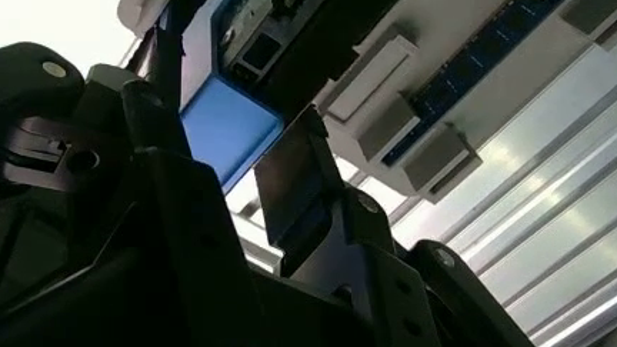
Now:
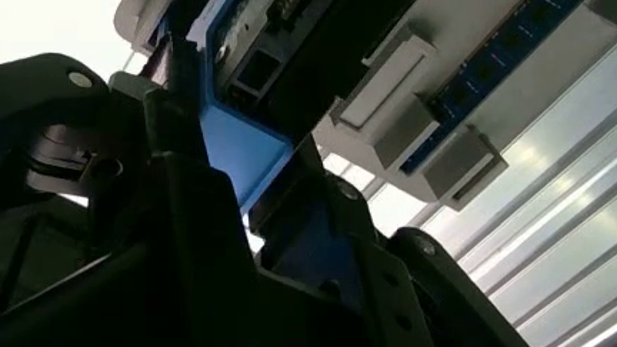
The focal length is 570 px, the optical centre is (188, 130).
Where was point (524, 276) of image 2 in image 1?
[497, 269]
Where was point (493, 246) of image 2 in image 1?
[470, 239]
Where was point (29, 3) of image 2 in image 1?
out of view
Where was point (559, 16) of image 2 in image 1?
[533, 23]
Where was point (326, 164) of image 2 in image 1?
hidden
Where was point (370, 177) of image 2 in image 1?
[354, 170]
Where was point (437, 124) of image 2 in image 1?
[418, 120]
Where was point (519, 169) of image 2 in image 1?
[493, 166]
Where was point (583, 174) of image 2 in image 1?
[553, 174]
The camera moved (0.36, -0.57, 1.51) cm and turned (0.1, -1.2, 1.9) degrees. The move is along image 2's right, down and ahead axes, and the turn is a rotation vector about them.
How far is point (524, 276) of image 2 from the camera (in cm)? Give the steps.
Same point in image 1: (497, 269)
Lens distortion: small
With the camera's turn undone = (497, 269) rotated by (-0.1, 1.2, -1.9) degrees = (517, 261)
Parallax in y = 261 - 276 = -15 px
Pixels from centre = 261 - 130 = 131 px
Depth = (focal length · move down - pixels from centre · move ahead) / parallax = (570 · (-0.57) - 131 · 1.51) / (-15) = (-324.9 - 197.81) / (-15) = -522.71 / (-15) = 34.8 cm
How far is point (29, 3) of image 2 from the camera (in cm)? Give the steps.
Same point in image 1: out of view, so can't triangulate
Depth ≈ 26.8 cm
